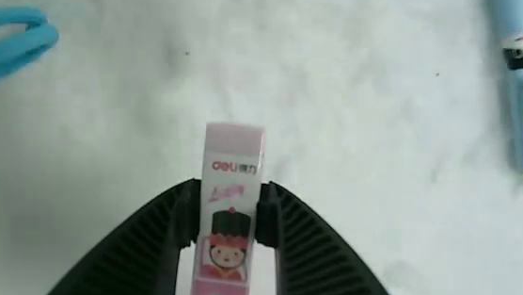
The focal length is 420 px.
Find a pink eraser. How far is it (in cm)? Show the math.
Pixel: (233, 160)
Edge pixels: (200, 230), (253, 235)
Apparent size = sqrt((253 - 200)**2 + (235 - 230)**2) = 53 px
Actual size ~ 1.7 cm
Depth = focal length * actual size / apparent size = 420 * 1.7 / 53 = 13.5 cm
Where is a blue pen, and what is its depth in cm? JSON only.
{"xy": [510, 7], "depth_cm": 15.6}
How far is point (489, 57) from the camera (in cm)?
16.7
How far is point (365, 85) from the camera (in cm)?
17.1
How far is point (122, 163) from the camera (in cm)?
18.7
